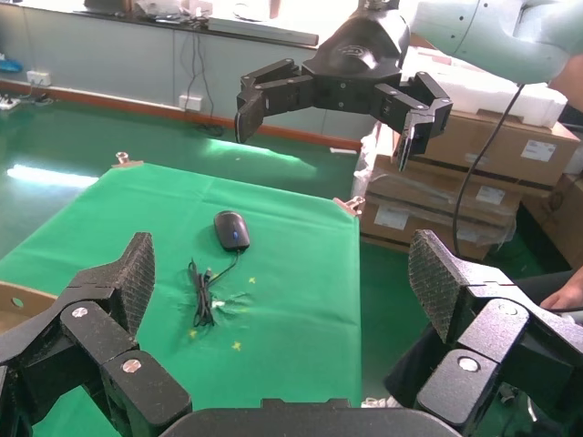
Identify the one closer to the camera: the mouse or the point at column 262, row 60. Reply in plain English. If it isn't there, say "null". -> The mouse is closest.
